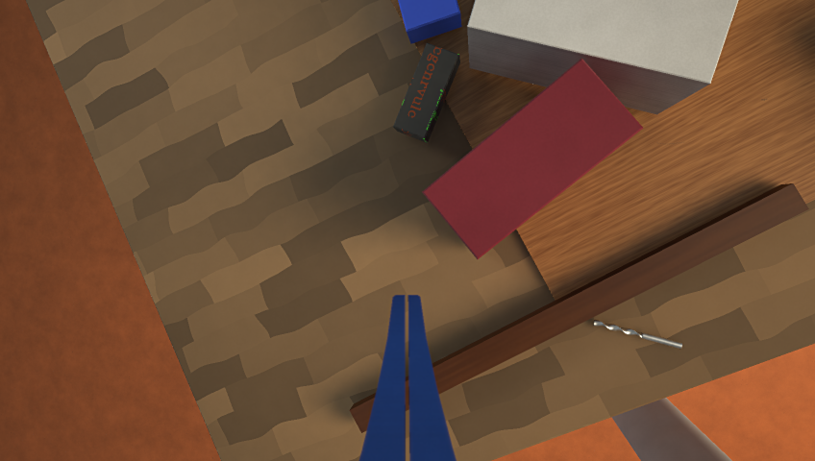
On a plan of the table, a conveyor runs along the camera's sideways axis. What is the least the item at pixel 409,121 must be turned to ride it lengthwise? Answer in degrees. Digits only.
67
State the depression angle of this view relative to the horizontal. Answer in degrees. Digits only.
81
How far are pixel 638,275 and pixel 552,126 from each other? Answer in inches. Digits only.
4.5
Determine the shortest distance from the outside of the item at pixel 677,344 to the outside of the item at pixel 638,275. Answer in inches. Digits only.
0.2
